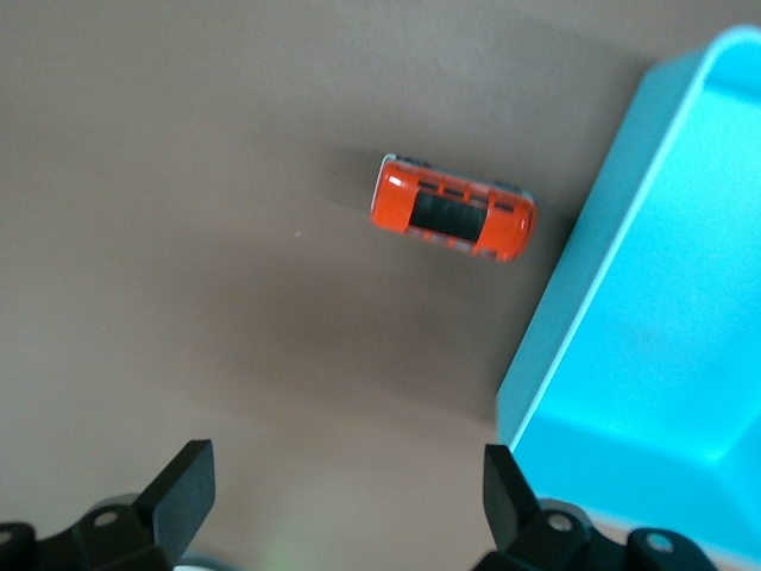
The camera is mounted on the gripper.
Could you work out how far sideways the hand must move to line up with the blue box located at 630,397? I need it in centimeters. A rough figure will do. right by 24
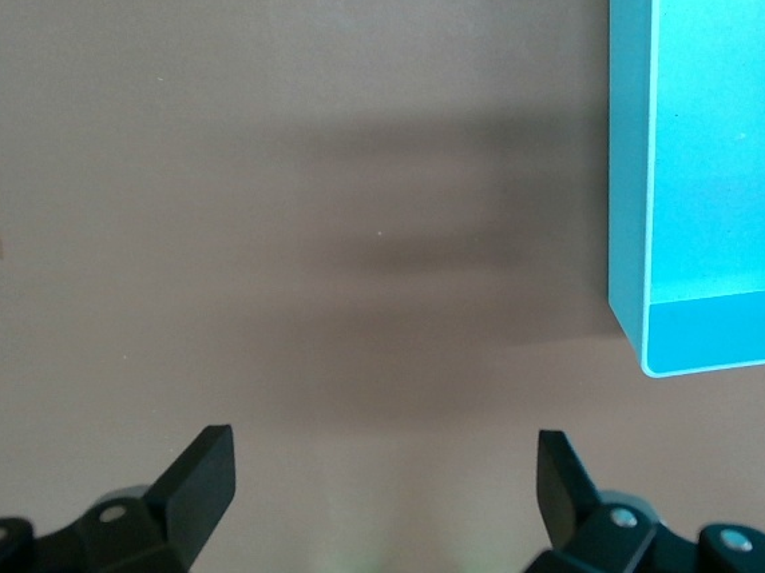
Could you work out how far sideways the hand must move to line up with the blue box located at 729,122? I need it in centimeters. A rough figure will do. right by 27
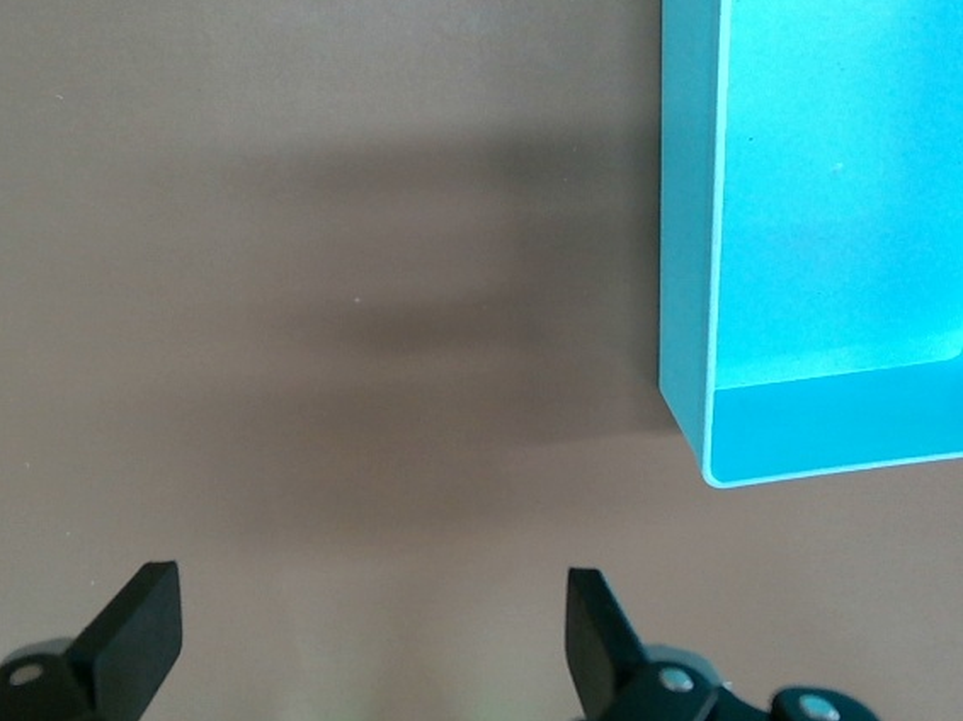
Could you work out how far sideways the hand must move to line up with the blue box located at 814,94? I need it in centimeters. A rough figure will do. right by 25
